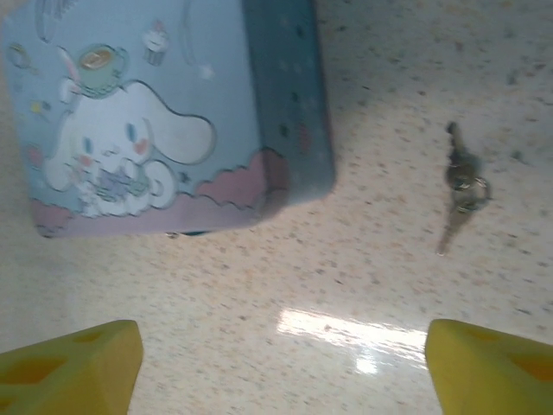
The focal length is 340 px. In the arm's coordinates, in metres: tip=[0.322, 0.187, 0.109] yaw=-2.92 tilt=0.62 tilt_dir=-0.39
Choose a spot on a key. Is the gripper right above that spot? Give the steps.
Key: pixel (462, 186)
Spot straight below the gripper: (376, 256)
Error right in the picture ≈ 0.039 m
Error up in the picture ≈ 0.037 m
Picture right, in the arm's axes = (cos(yaw), sin(yaw)) = (cos(-2.92), sin(-2.92)) = (-0.976, -0.220)
Picture up, in the arm's axes = (-sin(yaw), cos(yaw)) = (0.220, -0.976)
Move = error right × picture right + error up × picture up = 0.039 × (-0.976, -0.220) + 0.037 × (0.220, -0.976) = (-0.030, -0.045) m
Goal = tip + move = (0.322, 0.187) + (-0.030, -0.045) = (0.292, 0.142) m
Distance to move = √((-0.030)² + (-0.045)²) = 0.054 m
Lined up (within 0.02 m)? 0.054 ≥ 0.02, so no
